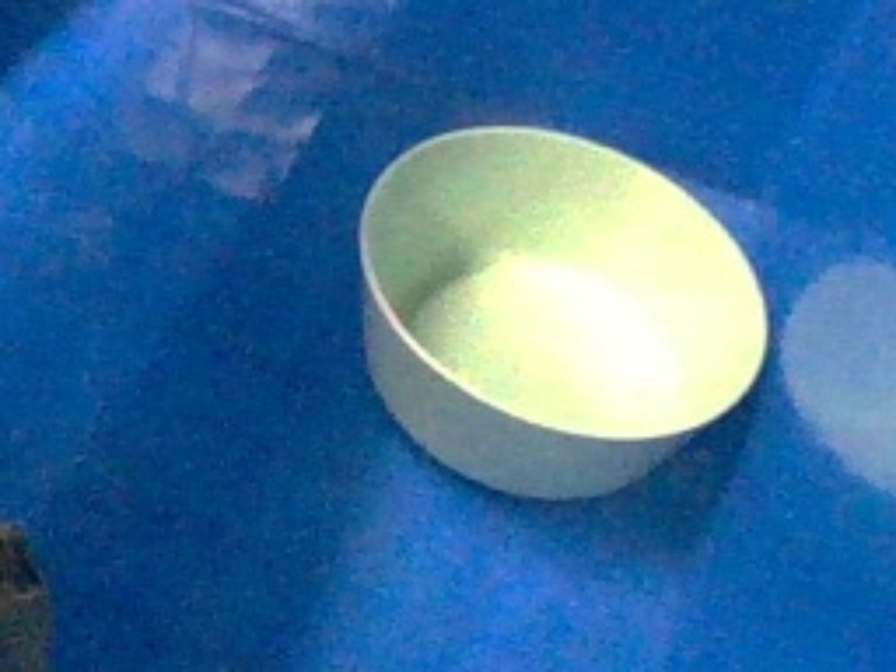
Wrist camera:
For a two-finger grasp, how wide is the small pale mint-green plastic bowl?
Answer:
around 0.118 m
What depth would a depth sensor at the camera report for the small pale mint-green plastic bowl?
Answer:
around 0.450 m
